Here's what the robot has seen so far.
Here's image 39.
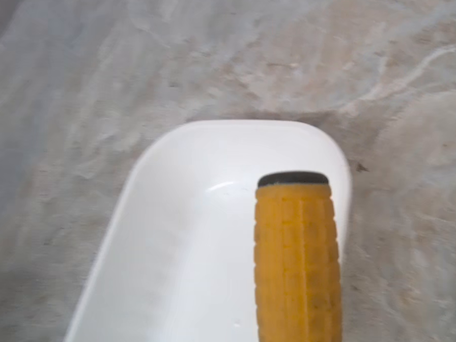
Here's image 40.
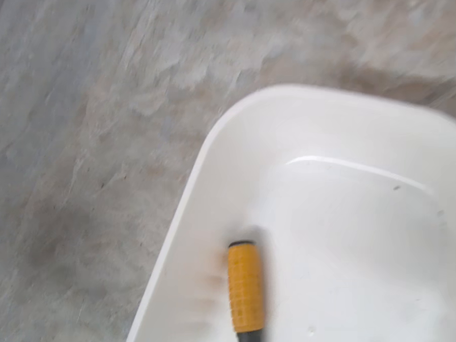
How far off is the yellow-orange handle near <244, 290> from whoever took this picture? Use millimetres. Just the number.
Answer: 227
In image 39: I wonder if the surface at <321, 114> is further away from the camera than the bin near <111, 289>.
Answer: Yep
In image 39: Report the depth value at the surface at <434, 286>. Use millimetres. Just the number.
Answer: 194
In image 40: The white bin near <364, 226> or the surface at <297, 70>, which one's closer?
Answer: white bin near <364, 226>
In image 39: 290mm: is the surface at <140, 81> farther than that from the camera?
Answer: Yep
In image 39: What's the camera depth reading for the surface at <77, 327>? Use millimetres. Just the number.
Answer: 242
